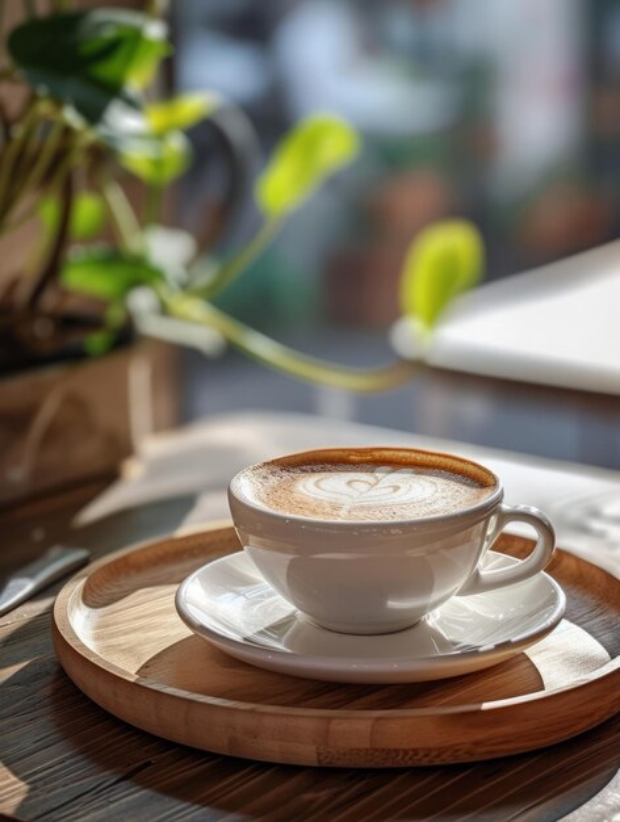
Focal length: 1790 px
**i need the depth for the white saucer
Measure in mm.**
approx. 681 mm

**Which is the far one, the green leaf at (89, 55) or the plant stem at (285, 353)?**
the plant stem

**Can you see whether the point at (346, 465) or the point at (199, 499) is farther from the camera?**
the point at (199, 499)

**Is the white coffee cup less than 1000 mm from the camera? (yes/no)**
yes

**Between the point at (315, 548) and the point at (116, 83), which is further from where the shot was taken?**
the point at (116, 83)

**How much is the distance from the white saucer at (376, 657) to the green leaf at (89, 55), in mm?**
approx. 369 mm

